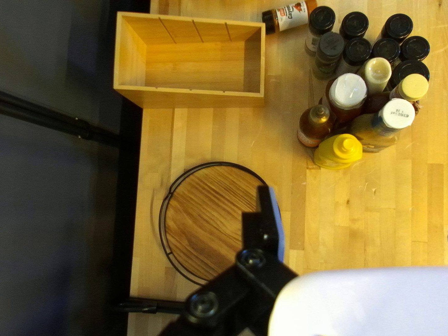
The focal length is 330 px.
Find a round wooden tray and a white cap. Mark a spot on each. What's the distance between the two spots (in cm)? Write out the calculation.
Round wooden tray: pixel (212, 194), depth ≈ 65.4 cm
White cap: pixel (349, 88), depth ≈ 51.1 cm
Offset in the image plane ≈ 28.3 cm
Depth offset = 65.4 - 51.1 = 14.3 cm
Straight-line distance = √(offset in the image plane² + depth offset²) = √(28.3² + 14.3²) = 31.7 cm
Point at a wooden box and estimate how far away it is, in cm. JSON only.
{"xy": [189, 62], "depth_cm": 70.1}
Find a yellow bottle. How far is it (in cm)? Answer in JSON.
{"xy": [338, 151], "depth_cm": 51.7}
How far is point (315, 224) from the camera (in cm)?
64.5
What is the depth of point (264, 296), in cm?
9.5
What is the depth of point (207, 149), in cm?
69.0
